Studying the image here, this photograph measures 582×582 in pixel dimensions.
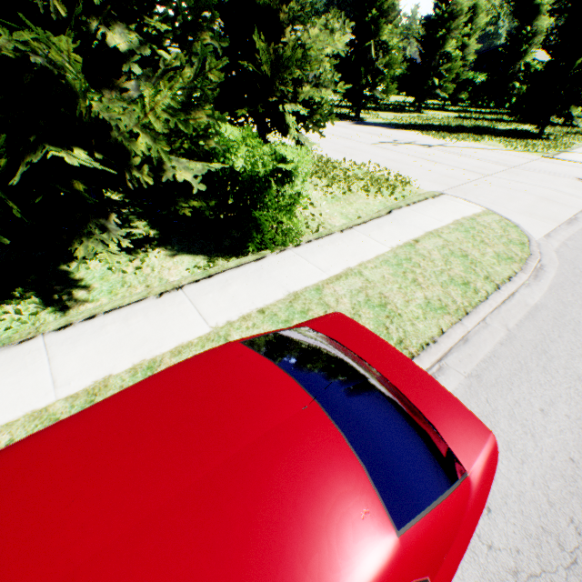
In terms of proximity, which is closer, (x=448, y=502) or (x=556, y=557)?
(x=448, y=502)

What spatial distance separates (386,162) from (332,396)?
1243cm

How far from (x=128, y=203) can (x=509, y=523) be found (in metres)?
7.27

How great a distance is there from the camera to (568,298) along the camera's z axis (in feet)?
16.9

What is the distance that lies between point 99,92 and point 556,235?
31.5 ft

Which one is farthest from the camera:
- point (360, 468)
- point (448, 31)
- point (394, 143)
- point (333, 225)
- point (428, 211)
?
point (448, 31)

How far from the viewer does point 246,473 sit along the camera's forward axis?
1230 millimetres

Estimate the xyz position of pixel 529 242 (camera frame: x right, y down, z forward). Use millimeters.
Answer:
(5393, -1099, 6574)

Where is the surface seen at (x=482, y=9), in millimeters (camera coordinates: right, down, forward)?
(16826, -24739, 25578)

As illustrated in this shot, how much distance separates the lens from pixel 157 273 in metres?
5.08

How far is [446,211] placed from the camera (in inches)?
307

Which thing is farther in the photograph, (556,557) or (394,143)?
(394,143)

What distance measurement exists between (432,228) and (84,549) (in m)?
7.53

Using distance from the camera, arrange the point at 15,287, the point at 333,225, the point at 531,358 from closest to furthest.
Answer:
the point at 531,358, the point at 15,287, the point at 333,225

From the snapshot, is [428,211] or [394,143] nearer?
[428,211]

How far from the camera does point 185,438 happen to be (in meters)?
1.32

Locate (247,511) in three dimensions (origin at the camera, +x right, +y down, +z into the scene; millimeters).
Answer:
(-168, 855, 1129)

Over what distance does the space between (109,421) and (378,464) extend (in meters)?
1.31

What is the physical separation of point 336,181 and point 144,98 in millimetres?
6949

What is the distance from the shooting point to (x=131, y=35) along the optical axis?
403 centimetres

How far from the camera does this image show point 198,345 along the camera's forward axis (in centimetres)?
373

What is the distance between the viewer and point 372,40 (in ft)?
61.2

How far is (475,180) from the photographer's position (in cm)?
1053
